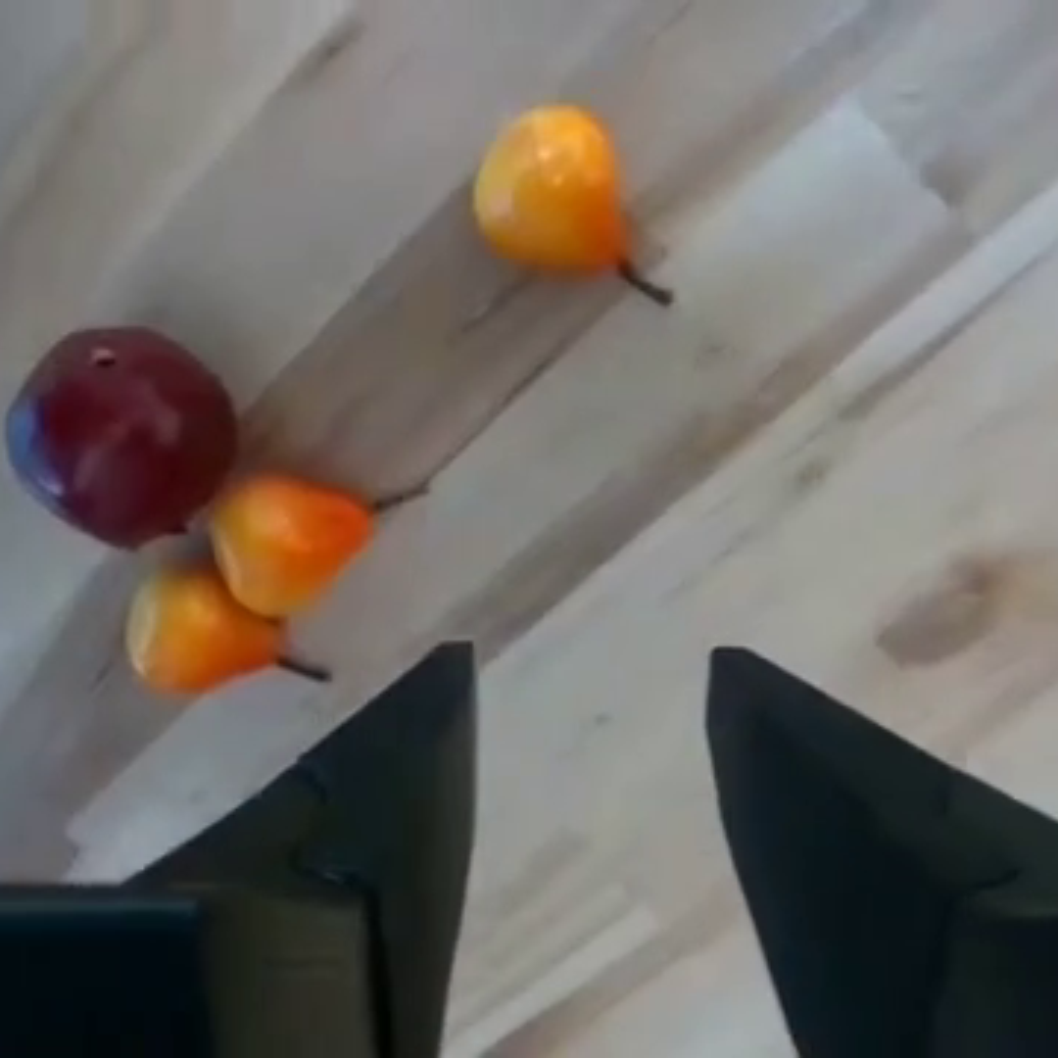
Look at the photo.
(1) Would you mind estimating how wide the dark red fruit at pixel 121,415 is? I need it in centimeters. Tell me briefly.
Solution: The true width of the dark red fruit at pixel 121,415 is 4.4 centimeters.
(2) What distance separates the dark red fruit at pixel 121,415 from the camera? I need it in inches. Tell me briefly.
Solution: The camera is separated from the dark red fruit at pixel 121,415 by 7.8 inches.
